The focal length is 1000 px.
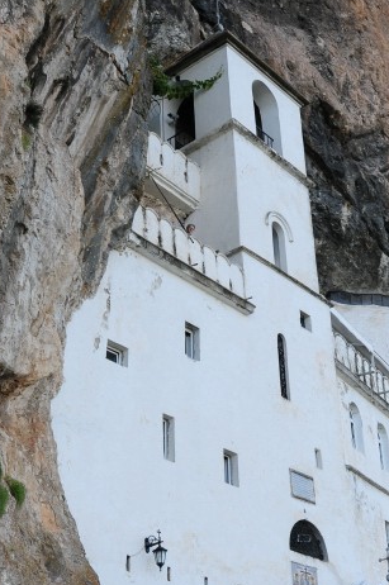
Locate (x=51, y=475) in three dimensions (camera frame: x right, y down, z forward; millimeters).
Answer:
(-1868, 2391, 12983)

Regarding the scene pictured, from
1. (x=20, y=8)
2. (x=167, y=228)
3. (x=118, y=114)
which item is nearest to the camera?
(x=20, y=8)

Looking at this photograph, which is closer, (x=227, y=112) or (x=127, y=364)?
(x=127, y=364)

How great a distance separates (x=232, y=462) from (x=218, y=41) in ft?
40.9

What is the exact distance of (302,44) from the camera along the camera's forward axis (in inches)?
1208

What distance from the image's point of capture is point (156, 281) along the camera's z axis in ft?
61.5

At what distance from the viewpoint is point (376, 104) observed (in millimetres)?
31232

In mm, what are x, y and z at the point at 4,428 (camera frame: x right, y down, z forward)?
(-2344, 1689, 12386)

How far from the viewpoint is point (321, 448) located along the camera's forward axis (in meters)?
21.7

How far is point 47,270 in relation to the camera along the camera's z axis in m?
13.3

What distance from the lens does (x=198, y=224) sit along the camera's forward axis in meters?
23.9

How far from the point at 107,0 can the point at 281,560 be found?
10535mm

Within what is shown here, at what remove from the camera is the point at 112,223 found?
1670cm

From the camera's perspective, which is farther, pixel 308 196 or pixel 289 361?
pixel 308 196

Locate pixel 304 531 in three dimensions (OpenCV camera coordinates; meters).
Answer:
(2.28, 4.95, 20.29)

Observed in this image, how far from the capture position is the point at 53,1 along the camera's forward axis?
513 inches

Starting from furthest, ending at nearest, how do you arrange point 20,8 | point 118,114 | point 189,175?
point 189,175
point 118,114
point 20,8

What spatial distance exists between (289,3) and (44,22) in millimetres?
19332

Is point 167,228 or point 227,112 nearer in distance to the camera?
point 167,228

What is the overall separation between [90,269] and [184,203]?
8130mm

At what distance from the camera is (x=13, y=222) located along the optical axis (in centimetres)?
1284

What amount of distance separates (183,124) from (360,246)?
662 centimetres

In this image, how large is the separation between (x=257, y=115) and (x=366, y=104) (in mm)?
4949
